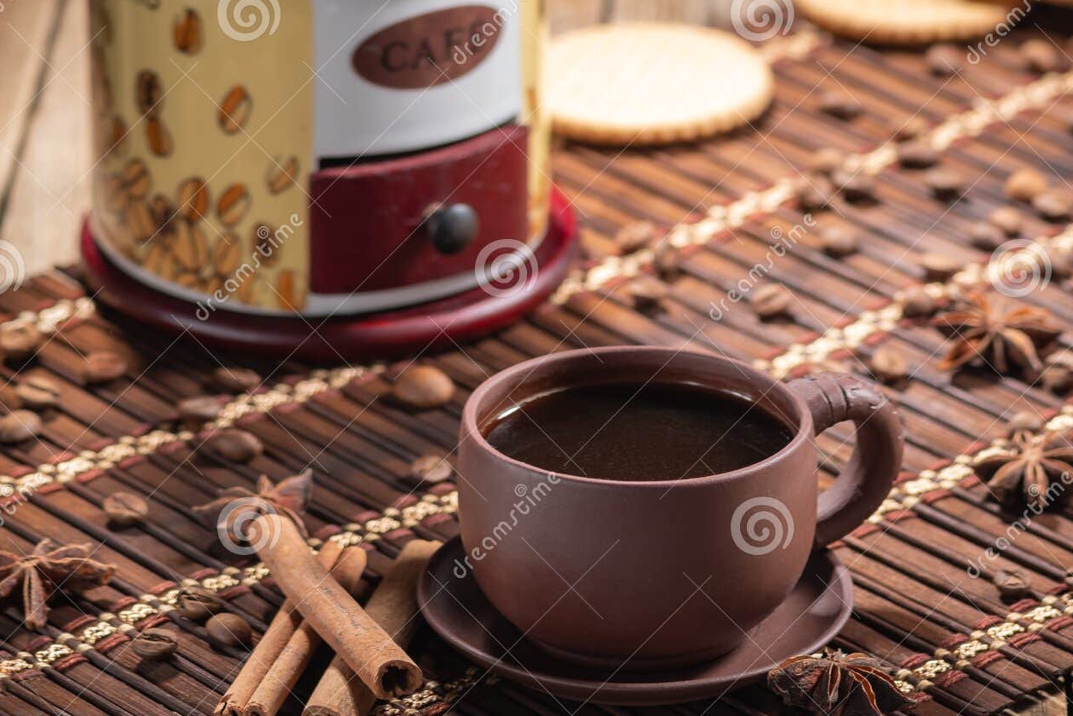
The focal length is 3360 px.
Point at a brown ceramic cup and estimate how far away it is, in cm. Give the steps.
Location: (662, 529)
Endpoints: (459, 568), (899, 462)
Size in the image = sqrt((899 - 459)^2 + (568 - 462)^2) = 453 px
Real size ≈ 8.8 cm
Distance = focal length * real size / size in the image = 3360 * 8.8 / 453 = 65.3 cm
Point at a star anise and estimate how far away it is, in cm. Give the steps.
Location: (838, 686)
Endpoints: (768, 675), (909, 698)
Size in the image = sqrt((909 - 768)^2 + (698 - 675)^2) = 143 px
Real size ≈ 2.8 cm
Distance = focal length * real size / size in the image = 3360 * 2.8 / 143 = 65.8 cm
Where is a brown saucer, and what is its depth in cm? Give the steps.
Location: (633, 686)
Endpoints: (422, 614), (832, 635)
Size in the image = sqrt((832 - 422)^2 + (635 - 614)^2) = 411 px
Real size ≈ 8.2 cm
Distance = focal length * real size / size in the image = 3360 * 8.2 / 411 = 67.0 cm
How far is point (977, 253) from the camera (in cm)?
83.6
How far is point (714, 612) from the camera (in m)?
0.65
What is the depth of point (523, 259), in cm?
81.3
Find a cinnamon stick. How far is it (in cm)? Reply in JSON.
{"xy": [340, 681], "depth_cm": 66.2}
